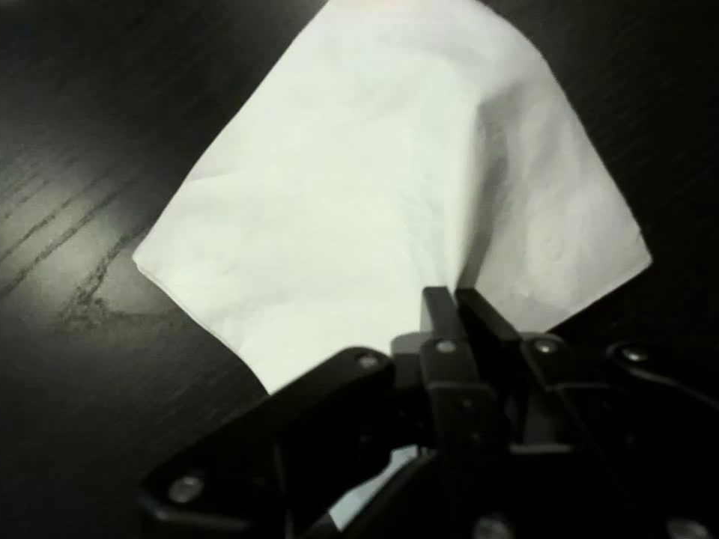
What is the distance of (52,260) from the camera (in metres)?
0.242

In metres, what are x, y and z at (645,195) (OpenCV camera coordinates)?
(0.104, -0.027, 0.201)

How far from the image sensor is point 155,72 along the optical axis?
238mm

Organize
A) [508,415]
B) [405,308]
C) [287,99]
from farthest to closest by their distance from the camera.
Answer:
[287,99], [405,308], [508,415]

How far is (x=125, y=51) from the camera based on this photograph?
24.1 cm

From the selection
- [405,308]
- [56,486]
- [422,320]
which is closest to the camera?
[422,320]

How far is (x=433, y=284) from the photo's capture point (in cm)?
17.8

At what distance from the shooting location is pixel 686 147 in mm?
199

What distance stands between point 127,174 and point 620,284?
201mm

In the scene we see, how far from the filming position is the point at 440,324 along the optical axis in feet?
0.475

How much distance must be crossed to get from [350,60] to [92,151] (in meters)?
0.124

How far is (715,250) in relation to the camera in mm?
196

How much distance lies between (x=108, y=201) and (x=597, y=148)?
0.658 ft

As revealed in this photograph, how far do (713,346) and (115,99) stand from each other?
0.842ft

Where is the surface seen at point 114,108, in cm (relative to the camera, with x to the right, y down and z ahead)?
(-10.7, -7.1, 24.0)

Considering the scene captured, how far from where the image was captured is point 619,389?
0.112 metres

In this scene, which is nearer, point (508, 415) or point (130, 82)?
point (508, 415)

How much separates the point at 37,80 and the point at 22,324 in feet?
0.363

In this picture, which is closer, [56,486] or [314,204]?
[314,204]

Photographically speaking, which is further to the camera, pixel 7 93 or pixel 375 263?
pixel 7 93

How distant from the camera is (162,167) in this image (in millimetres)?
235

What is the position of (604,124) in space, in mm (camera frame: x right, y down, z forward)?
(90, -54, 205)
